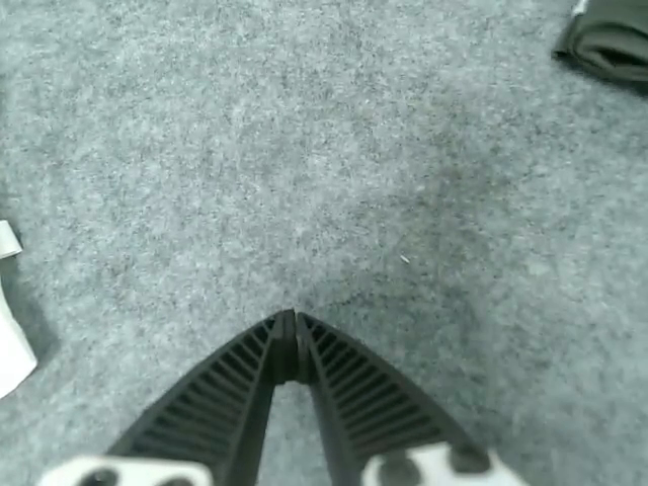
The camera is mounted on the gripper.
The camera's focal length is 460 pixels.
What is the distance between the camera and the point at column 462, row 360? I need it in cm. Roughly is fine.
Looks like 15 cm.

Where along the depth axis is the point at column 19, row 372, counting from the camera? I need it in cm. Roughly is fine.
Depth: 15 cm.

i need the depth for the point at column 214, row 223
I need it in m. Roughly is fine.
I'd say 0.17 m.

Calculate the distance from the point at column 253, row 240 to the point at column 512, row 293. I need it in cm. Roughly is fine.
Looks like 9 cm.

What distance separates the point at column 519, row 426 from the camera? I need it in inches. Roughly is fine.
The camera is 6 in from the point at column 519, row 426.

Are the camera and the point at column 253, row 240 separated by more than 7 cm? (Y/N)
Y.

